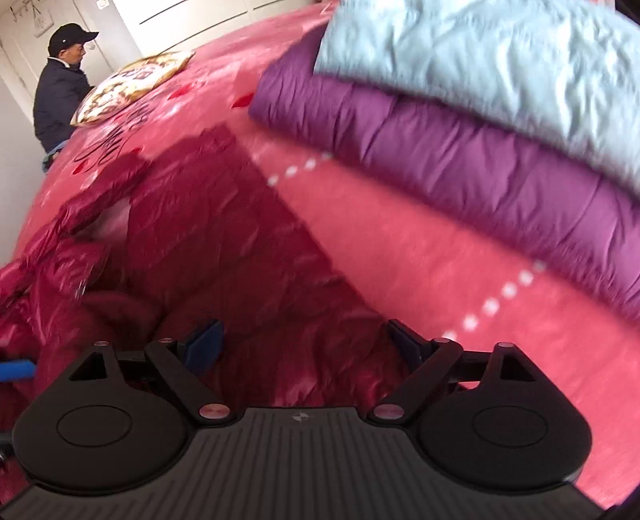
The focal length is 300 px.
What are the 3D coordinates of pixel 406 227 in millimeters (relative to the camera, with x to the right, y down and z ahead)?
(48, -17, 148)

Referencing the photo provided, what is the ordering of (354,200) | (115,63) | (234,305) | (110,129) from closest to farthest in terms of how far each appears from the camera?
1. (234,305)
2. (354,200)
3. (110,129)
4. (115,63)

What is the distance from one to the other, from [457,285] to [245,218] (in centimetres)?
12.7

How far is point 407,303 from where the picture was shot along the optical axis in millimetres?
127

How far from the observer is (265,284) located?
13.9 cm

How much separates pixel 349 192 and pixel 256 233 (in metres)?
0.059

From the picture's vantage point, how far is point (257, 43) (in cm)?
54.3

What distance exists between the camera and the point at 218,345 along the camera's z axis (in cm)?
11.2

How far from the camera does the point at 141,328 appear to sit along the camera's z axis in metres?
0.128

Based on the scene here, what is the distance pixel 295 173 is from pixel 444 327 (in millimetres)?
134

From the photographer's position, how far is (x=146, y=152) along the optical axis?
29.4 cm

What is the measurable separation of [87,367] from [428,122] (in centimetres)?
16.0

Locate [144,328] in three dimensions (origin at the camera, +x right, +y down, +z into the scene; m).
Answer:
(-0.085, 0.035, 0.129)

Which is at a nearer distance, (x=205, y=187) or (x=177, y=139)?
(x=205, y=187)

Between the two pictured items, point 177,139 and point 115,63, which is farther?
point 115,63

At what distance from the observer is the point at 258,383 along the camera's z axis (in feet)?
0.347

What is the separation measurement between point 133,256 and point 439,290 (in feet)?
0.627

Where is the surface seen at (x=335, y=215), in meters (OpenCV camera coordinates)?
(0.012, -0.025, 0.164)

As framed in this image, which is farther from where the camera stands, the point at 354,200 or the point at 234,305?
the point at 354,200

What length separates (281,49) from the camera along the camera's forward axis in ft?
1.440

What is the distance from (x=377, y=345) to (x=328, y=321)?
2.3cm

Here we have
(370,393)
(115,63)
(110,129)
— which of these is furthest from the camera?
(115,63)

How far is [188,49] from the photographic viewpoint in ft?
5.048
